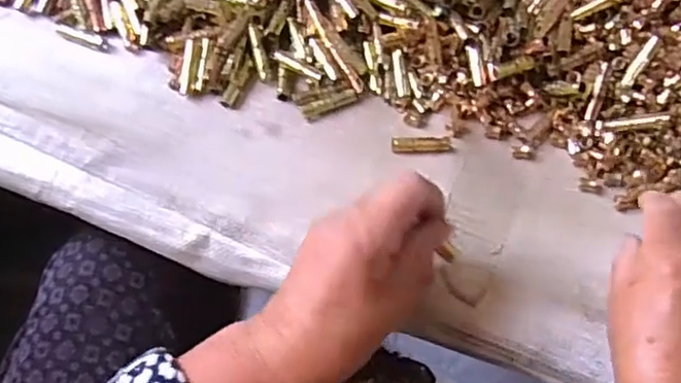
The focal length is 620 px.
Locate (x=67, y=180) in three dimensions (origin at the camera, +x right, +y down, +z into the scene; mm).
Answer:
(-170, -8, 419)

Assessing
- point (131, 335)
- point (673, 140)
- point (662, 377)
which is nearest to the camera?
point (662, 377)

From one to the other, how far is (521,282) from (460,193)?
6.9 cm

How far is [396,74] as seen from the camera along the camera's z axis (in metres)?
0.432

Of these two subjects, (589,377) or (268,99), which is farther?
(268,99)

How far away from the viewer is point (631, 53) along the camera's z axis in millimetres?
384

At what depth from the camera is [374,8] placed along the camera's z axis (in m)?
0.438

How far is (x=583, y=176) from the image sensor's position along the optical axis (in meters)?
0.390

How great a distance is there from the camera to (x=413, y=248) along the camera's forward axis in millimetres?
316

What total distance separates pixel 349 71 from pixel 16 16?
0.851ft

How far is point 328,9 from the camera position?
44.9 centimetres

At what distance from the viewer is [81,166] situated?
421mm

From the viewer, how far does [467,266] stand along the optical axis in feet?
1.216

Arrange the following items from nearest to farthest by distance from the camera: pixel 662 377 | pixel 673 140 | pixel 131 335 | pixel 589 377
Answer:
pixel 662 377 < pixel 589 377 < pixel 673 140 < pixel 131 335

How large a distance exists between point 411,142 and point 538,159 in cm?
8.6

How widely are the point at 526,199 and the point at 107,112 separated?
11.31 inches

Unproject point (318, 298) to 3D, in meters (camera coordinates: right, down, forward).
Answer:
(-0.009, 0.050, 0.304)

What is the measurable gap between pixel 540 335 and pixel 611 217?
90 mm

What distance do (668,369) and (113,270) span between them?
338mm

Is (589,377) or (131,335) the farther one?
(131,335)

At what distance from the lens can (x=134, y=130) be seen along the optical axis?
43.6 cm

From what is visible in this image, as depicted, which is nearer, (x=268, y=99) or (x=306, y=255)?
(x=306, y=255)

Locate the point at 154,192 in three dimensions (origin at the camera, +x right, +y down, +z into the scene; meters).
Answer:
(-0.116, -0.001, 0.413)
